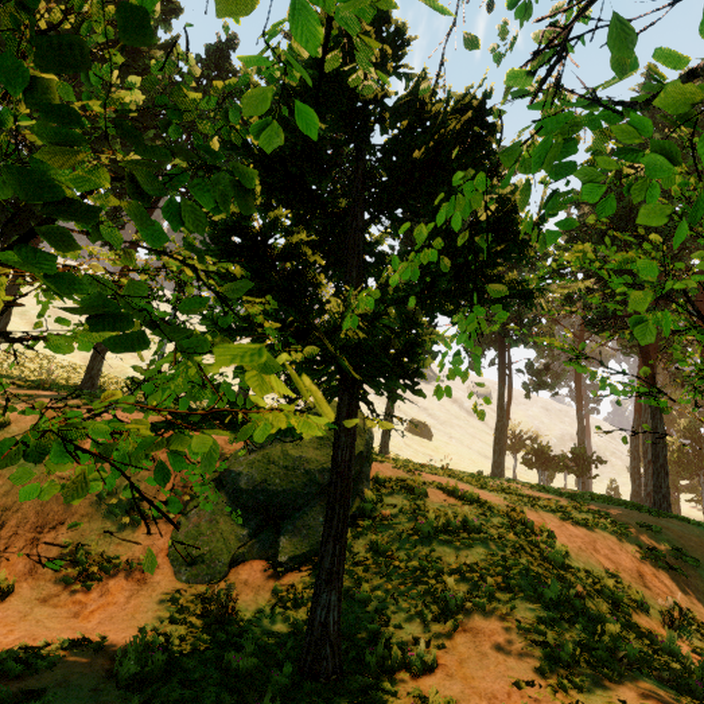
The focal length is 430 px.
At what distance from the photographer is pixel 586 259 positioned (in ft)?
42.7

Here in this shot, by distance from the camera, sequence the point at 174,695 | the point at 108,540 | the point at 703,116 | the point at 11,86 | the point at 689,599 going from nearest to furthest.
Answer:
the point at 11,86 < the point at 174,695 < the point at 108,540 < the point at 689,599 < the point at 703,116

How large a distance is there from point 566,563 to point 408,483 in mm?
4645

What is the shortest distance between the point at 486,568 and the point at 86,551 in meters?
8.79

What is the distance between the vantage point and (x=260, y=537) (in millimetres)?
10679

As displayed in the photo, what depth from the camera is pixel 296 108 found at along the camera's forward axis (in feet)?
5.98

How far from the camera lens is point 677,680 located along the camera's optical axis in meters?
7.57

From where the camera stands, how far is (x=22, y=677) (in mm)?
5953

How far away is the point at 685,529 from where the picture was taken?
16318 mm

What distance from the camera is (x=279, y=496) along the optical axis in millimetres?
11143

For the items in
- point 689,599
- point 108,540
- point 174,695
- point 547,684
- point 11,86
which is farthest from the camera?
point 689,599

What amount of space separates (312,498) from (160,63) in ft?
34.5

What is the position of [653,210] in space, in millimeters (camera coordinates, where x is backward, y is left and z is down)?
(-1618, -1168, -549)

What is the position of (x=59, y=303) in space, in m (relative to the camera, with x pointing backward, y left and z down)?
(-50.14, 33.55, -5.68)

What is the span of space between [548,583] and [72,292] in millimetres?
11606

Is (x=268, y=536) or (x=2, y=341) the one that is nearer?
(x=2, y=341)

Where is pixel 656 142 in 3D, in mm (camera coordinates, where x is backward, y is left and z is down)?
(-1460, -1071, -739)

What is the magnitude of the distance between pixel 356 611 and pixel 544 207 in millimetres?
8720

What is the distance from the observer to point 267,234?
4.35 m

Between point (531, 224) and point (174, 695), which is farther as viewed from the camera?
point (174, 695)

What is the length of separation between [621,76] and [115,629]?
10.1 metres

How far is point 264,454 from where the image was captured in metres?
12.4

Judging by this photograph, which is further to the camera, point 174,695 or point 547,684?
point 547,684
